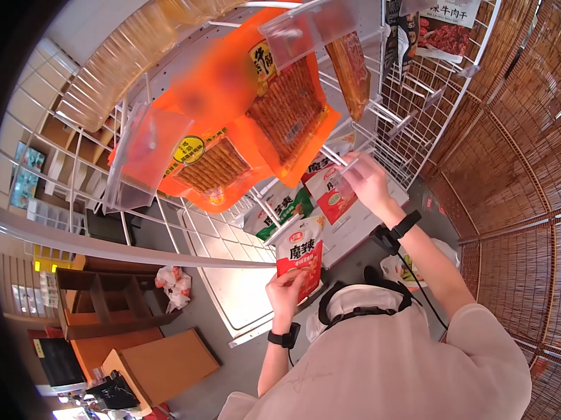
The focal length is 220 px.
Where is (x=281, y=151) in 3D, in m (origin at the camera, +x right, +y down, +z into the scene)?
(0.000, -0.090, 0.325)

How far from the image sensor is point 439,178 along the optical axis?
108.1 cm

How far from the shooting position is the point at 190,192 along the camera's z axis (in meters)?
0.295

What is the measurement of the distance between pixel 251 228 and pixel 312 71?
12.60 inches

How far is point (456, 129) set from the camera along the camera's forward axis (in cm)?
69.5

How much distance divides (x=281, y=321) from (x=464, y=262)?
1315 millimetres

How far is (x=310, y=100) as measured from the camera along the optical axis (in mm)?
319

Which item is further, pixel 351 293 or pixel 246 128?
pixel 351 293

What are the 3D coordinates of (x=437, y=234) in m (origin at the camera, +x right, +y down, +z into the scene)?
(1.104, 0.168, 1.225)

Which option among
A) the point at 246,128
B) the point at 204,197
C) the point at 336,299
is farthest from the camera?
the point at 336,299

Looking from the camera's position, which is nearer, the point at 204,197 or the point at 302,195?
the point at 204,197

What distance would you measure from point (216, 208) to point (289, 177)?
13.4 centimetres

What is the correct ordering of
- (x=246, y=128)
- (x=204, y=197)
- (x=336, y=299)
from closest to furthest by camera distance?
1. (x=246, y=128)
2. (x=204, y=197)
3. (x=336, y=299)

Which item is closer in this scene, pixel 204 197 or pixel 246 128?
pixel 246 128

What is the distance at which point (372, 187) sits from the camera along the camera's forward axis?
36.1 cm

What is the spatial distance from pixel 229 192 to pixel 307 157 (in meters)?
0.147

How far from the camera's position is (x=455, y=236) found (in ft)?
3.681

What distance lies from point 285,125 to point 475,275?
1334 millimetres

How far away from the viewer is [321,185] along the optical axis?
43.0 cm

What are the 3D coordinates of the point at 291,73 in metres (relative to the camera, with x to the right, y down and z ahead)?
(0.008, -0.186, 0.252)

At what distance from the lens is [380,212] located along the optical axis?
39.0 centimetres

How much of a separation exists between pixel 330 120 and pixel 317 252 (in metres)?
0.329

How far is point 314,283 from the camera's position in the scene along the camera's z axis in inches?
22.74
